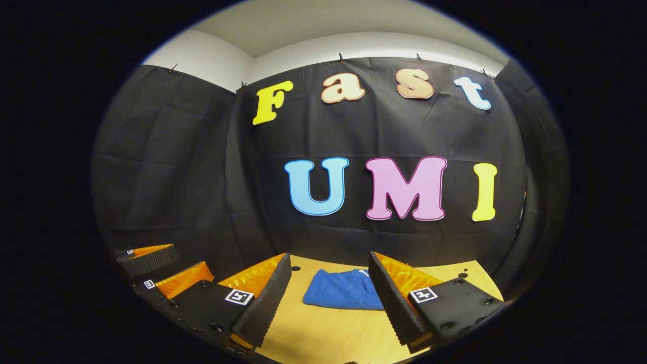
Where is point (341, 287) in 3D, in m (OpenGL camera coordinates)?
(0.075, -0.531, -0.612)

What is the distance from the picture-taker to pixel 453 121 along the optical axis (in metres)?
0.59

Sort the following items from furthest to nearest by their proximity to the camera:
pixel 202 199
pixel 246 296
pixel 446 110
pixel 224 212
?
pixel 224 212
pixel 202 199
pixel 446 110
pixel 246 296

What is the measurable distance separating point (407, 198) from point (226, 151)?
112.7 cm

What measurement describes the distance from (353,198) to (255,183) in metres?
0.65

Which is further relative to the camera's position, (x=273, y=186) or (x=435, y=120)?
(x=273, y=186)

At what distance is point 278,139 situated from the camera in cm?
92.8

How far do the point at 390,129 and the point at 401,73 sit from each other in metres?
0.50

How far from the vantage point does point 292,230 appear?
36.50 inches

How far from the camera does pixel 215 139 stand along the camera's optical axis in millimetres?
848

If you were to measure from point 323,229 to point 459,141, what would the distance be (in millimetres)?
912

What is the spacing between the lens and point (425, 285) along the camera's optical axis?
70 millimetres

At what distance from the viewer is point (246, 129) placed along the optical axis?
3.236ft

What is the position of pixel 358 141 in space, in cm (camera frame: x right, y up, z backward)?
(16.6, 25.4, -78.0)

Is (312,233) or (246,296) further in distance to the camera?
(312,233)

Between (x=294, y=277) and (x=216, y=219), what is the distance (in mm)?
619

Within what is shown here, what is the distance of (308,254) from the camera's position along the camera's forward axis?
0.91m

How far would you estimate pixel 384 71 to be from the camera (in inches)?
28.36

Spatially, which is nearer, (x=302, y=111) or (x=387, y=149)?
(x=387, y=149)

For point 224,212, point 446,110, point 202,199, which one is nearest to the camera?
point 446,110

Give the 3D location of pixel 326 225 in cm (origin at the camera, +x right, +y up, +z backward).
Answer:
(0.5, -23.7, -84.6)

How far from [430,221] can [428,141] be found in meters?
0.44

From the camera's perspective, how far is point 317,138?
2.781 ft
